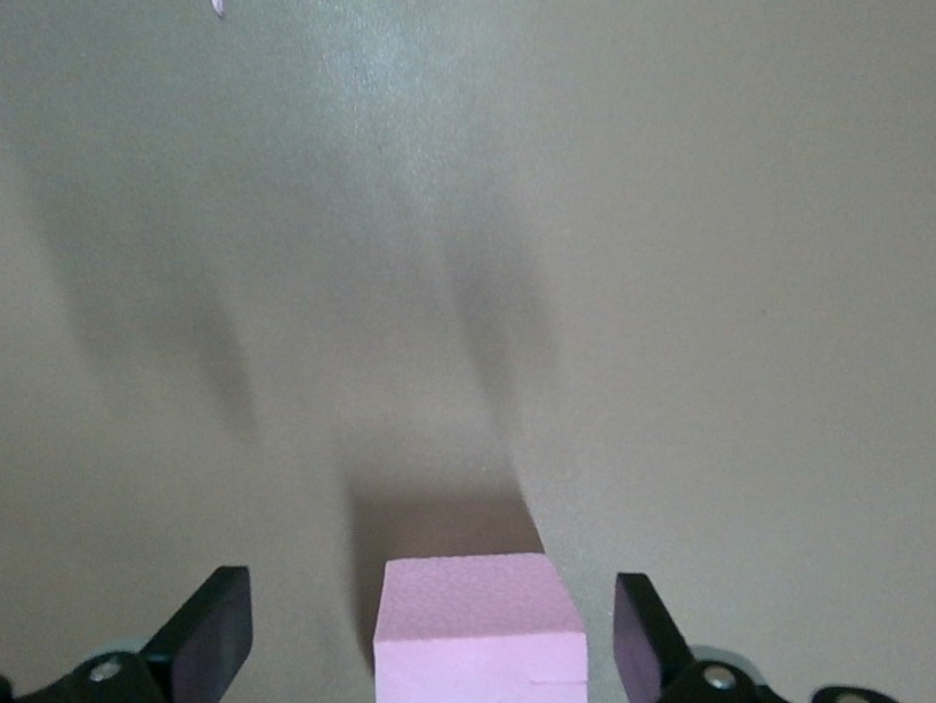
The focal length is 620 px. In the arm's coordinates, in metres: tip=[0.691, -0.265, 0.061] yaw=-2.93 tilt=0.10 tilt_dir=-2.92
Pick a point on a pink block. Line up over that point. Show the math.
Pink block: pixel (479, 651)
Where the gripper would land: (427, 523)
Gap right in the image ≈ 0.013 m
Gap up in the image ≈ -0.017 m
Image right, in the arm's axes = (cos(yaw), sin(yaw)) = (cos(-2.93), sin(-2.93)) = (-0.978, -0.210)
Image up, in the arm's axes = (-sin(yaw), cos(yaw)) = (0.210, -0.978)
Move = gap right × image right + gap up × image up = 0.013 × (-0.978, -0.210) + (-0.017) × (0.210, -0.978) = (-0.016, 0.014) m
New position = tip + move = (0.691, -0.265) + (-0.016, 0.014) = (0.675, -0.251) m
Length of the move = √((-0.016)² + 0.014²) = 0.021 m
Lined up to begin with (within 0.02 m)? 0.021 ≥ 0.02, so no
